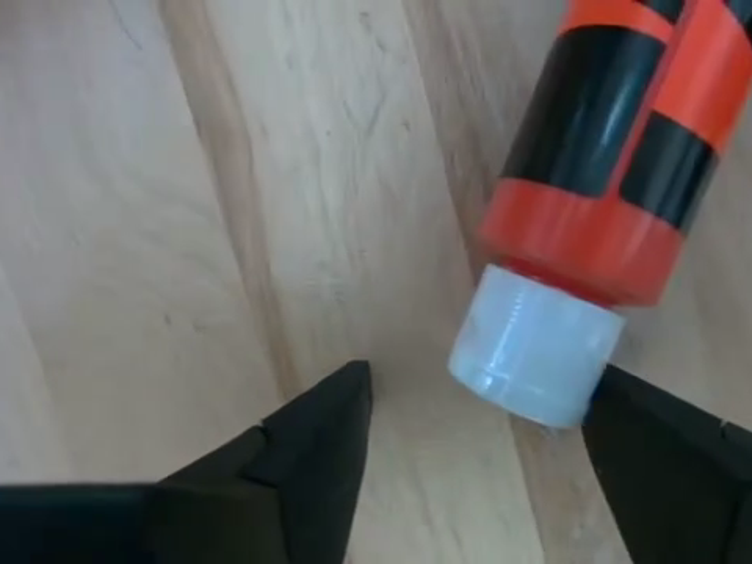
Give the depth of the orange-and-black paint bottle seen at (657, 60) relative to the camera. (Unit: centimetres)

7.2 cm

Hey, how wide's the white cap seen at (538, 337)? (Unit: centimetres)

2.4 cm

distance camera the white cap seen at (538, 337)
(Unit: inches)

3.2 in

